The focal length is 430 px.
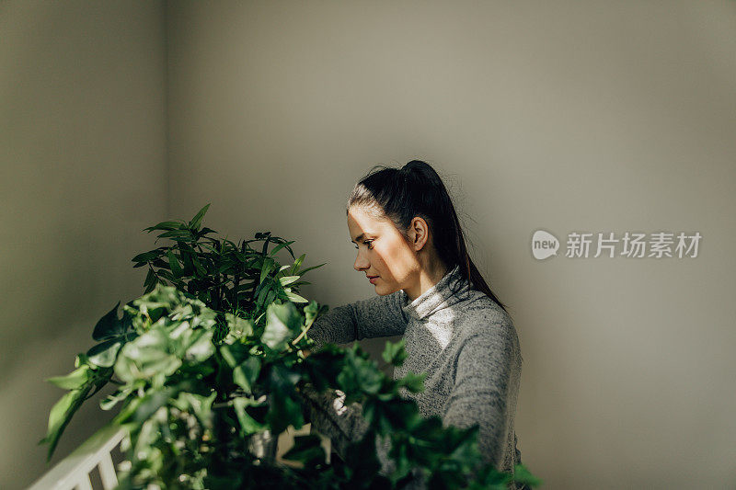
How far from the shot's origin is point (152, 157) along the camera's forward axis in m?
1.38

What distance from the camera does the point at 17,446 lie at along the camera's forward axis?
0.88m

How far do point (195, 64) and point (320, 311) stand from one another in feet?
3.51

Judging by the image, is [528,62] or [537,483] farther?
[528,62]

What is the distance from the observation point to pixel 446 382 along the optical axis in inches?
43.6

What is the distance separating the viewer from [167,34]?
1.44m

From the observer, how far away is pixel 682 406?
1580mm

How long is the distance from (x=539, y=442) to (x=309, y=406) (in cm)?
115

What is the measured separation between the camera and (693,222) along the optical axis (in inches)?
58.9

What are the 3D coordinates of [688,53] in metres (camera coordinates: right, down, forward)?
(1.04, -0.62, 1.41)

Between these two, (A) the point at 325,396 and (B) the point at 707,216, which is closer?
(A) the point at 325,396

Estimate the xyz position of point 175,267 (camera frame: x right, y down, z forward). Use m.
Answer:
(-0.44, 0.05, 1.00)

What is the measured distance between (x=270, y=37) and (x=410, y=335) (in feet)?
3.52

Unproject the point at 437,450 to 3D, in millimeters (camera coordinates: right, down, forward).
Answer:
(89, 262, 553)

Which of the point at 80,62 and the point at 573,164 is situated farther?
the point at 573,164

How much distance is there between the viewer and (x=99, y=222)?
1115mm

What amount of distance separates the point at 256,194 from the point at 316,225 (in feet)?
0.78

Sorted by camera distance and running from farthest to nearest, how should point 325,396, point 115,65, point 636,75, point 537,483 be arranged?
point 636,75 → point 115,65 → point 325,396 → point 537,483

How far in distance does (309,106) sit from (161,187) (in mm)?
567

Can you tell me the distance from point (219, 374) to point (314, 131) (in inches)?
38.8

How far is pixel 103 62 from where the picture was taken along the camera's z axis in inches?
44.0

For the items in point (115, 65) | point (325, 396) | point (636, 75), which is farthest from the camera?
point (636, 75)

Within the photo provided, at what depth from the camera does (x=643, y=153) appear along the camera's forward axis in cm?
146
